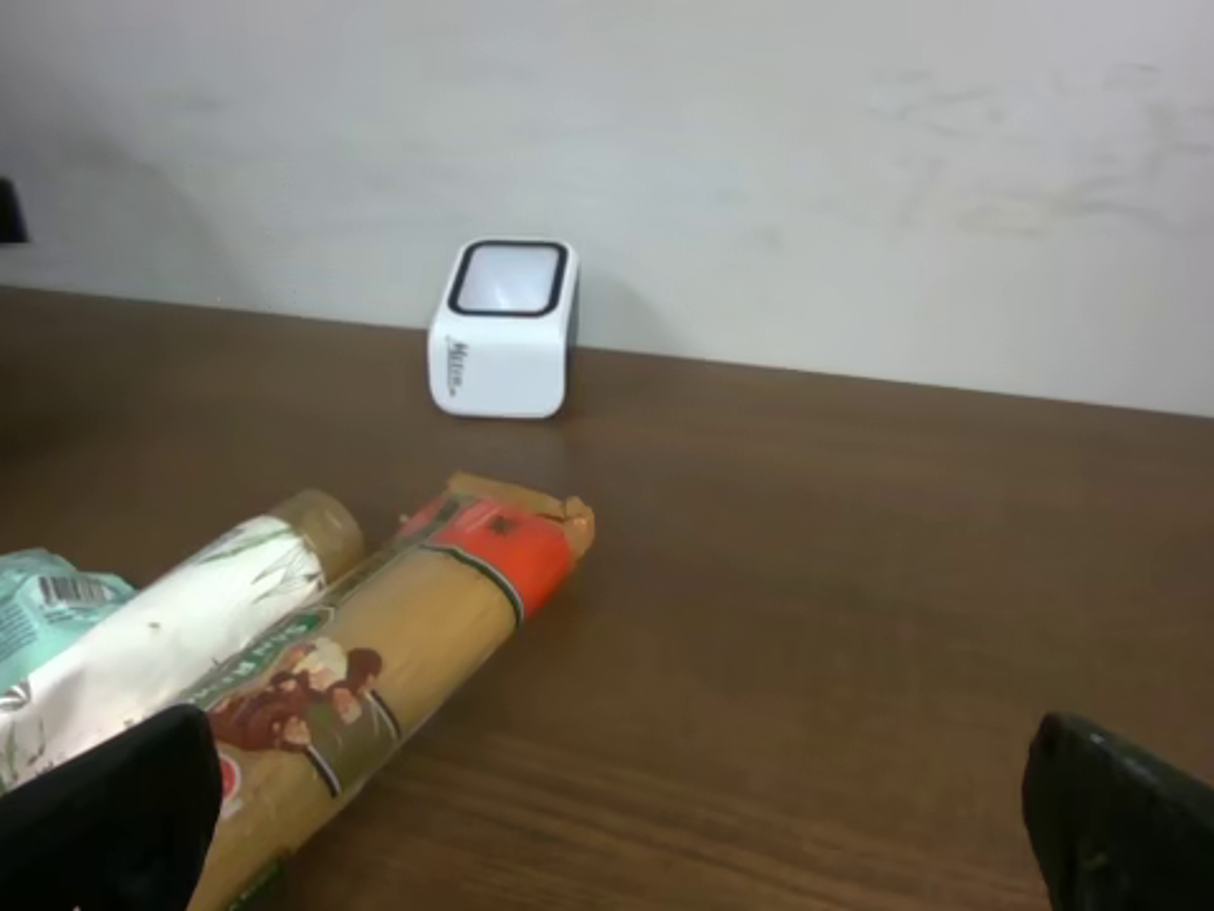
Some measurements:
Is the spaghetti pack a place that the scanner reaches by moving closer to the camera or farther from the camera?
closer

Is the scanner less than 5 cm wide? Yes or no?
No

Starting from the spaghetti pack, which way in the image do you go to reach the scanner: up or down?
up

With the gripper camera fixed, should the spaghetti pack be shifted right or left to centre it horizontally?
right

